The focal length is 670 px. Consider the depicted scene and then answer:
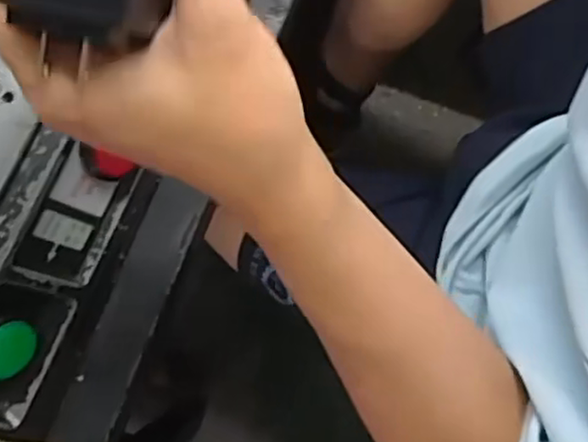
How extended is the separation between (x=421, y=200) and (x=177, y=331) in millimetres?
557

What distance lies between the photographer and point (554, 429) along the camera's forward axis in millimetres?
297

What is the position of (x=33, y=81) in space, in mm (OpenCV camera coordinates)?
(-79, -43, 199)

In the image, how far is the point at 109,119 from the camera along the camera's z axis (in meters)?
0.210

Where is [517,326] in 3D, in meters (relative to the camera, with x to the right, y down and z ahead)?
(0.123, 0.055, 0.377)

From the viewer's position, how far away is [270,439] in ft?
3.634

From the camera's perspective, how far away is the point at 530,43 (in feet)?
1.584

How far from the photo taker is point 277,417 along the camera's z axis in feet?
3.636

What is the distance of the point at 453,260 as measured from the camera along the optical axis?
515mm

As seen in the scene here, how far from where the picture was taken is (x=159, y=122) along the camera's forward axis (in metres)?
0.213

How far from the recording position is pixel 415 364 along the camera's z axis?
288 millimetres

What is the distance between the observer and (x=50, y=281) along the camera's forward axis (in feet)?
1.428

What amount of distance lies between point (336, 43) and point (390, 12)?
0.075 m

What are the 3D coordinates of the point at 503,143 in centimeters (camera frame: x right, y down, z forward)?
(16.8, -6.4, 52.4)
